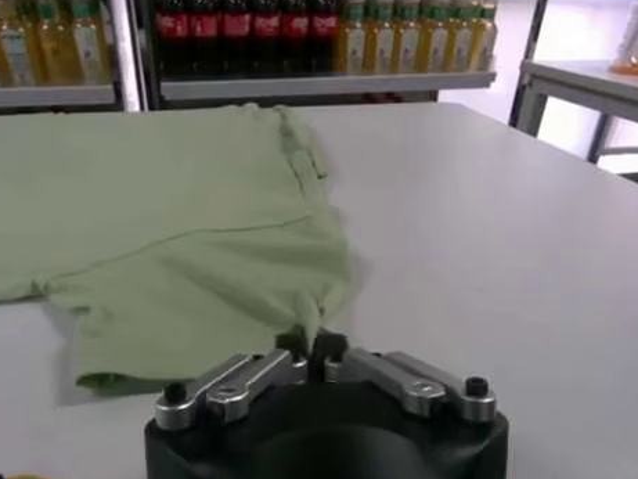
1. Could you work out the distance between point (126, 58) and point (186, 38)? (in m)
0.195
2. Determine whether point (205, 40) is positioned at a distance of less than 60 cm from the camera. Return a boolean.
false
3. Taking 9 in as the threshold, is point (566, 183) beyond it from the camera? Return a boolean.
true
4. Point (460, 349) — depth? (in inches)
8.9
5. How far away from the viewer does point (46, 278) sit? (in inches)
10.1
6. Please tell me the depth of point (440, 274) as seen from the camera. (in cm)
28.5
